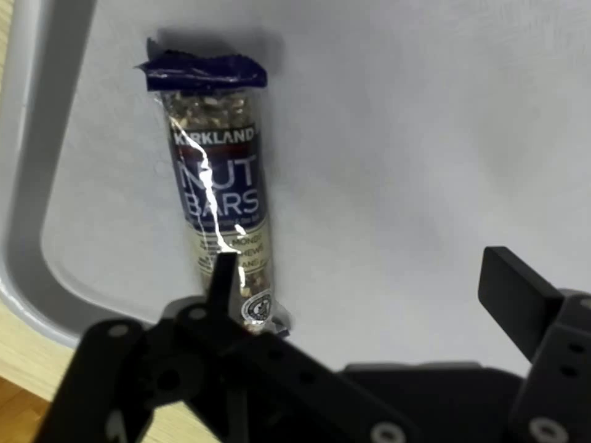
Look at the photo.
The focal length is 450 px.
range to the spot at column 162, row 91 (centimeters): 16.6
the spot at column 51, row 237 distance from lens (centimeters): 21.1
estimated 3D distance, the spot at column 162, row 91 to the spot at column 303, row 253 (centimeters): 9.9
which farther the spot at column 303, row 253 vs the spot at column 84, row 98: spot at column 303, row 253
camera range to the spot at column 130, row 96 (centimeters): 17.5
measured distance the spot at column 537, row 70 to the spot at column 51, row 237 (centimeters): 22.2
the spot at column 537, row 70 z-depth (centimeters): 17.5
